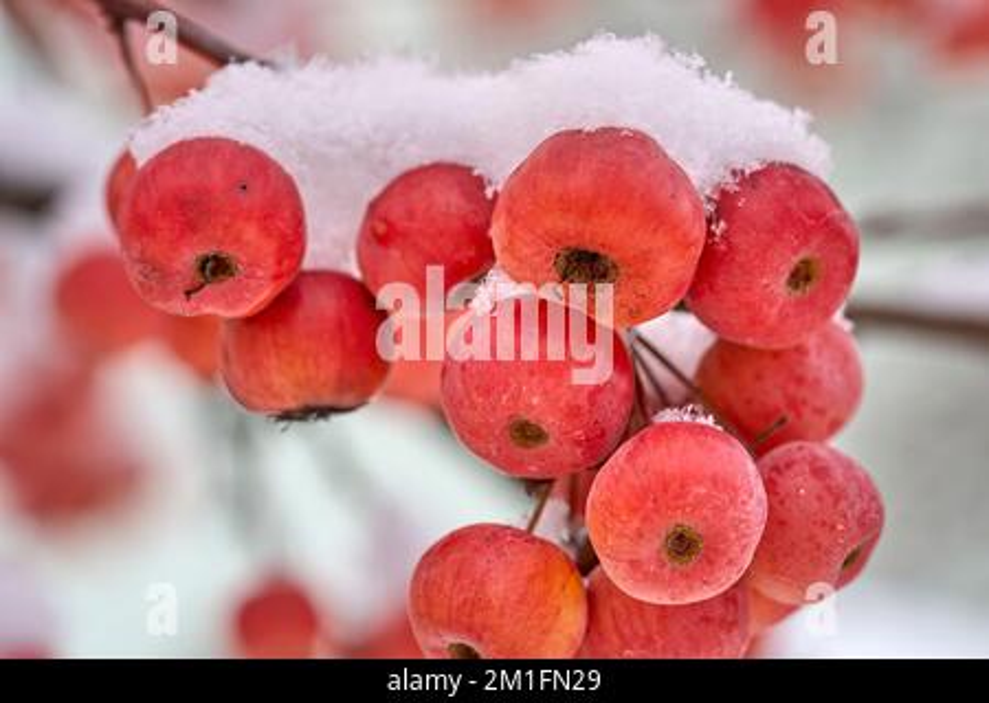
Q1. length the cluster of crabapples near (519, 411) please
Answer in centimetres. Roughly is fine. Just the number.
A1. 10

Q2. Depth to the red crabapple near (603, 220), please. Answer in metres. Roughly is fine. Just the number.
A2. 0.27

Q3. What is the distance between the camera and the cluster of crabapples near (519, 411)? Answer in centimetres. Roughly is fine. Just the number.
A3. 27

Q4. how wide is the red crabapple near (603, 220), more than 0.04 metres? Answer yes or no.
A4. no

